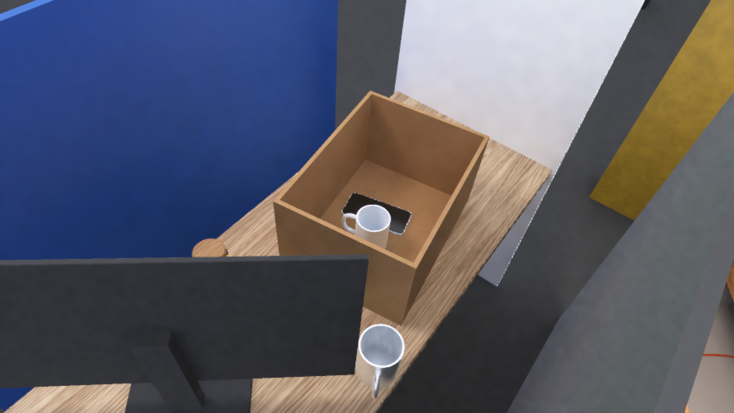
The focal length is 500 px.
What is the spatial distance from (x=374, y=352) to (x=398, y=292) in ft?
0.466

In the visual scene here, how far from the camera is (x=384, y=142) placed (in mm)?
1274

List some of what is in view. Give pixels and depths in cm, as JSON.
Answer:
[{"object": "mug", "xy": [378, 352], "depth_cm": 100.6}]

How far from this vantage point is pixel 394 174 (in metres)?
1.324

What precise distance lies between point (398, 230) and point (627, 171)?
123.7cm

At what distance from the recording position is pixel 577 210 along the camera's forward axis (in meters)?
2.107

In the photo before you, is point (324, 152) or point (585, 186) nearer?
point (324, 152)

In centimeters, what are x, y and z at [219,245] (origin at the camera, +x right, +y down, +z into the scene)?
(-30.2, 7.9, 102.8)

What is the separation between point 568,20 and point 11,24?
3.515ft

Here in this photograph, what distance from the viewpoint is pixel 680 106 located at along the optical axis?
1705 millimetres

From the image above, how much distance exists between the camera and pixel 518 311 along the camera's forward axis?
1780mm

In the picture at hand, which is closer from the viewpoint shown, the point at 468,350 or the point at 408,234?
the point at 408,234

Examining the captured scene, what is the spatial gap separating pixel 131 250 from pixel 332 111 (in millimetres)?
833

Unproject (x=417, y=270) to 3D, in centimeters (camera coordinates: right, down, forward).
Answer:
(9.1, 11.6, 91.0)

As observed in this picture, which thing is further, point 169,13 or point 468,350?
point 468,350

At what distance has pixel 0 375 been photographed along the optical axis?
0.804m

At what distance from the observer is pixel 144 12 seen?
3.315 feet

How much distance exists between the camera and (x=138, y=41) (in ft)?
3.383
